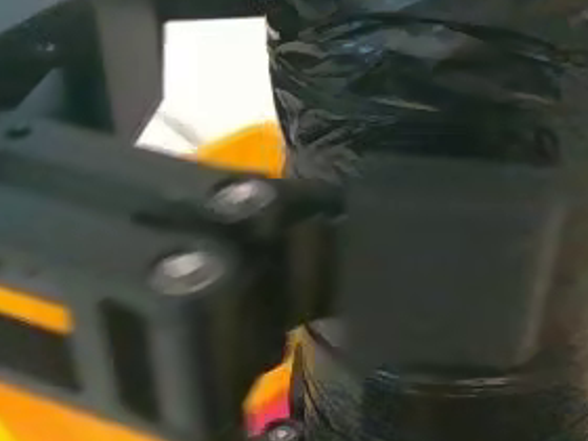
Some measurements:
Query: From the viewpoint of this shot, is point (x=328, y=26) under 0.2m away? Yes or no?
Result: Yes
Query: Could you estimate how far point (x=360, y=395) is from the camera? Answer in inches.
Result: 4.4in.
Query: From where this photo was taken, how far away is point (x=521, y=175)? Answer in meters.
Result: 0.087m.
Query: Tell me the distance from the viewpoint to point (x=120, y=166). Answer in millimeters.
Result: Looks like 74mm.
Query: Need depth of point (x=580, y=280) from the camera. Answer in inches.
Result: Approximately 3.9in.
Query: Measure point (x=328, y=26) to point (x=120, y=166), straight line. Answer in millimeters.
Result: Around 31mm.
